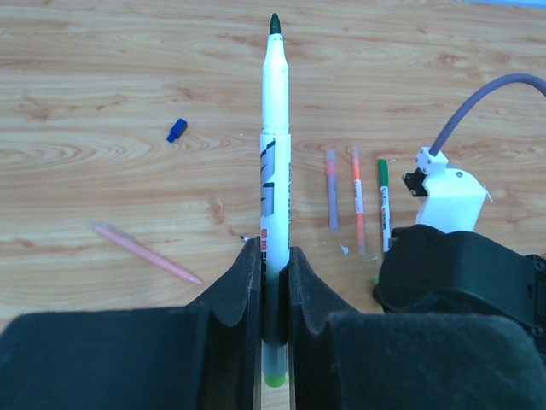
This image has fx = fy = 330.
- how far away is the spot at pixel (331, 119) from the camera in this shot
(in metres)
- 0.494 metres.
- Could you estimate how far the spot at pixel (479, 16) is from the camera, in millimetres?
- 644 millimetres.
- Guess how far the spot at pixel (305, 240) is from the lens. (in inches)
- 16.6 inches.
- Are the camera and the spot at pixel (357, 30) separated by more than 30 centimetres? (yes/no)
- Yes.
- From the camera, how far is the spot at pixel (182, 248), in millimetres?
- 391 millimetres.
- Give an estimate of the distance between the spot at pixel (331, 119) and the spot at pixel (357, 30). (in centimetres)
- 19.9 centimetres.
